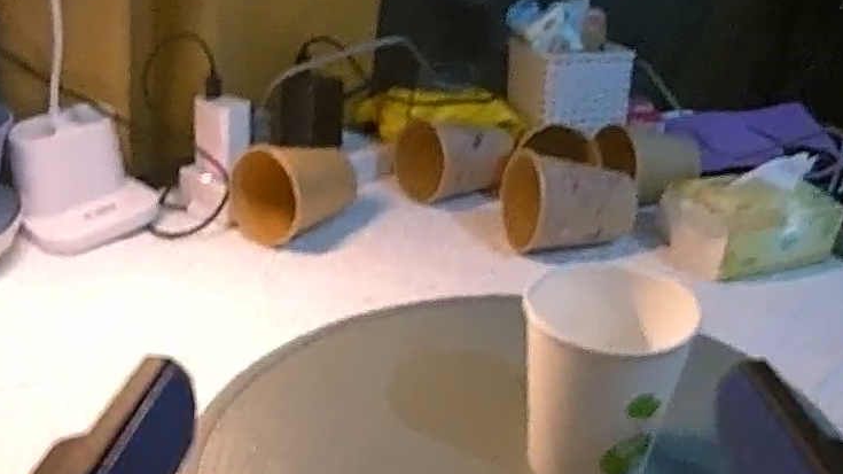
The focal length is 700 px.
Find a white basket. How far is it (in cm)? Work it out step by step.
Position in the image: (584, 92)
Endpoints: (508, 84), (630, 91)
Size in pixels = sqrt((630 - 508)^2 + (91 - 84)^2) = 122 px
Physical size: about 12.0 cm
Depth = focal length * physical size / size in pixels = 700 * 12.0 / 122 = 68.9 cm
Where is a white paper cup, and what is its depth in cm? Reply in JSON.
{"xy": [648, 319], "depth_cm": 29.2}
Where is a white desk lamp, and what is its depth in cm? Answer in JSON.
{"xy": [82, 200], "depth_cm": 47.5}
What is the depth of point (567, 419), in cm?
25.5
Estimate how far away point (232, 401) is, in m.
0.316
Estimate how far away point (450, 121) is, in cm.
58.3
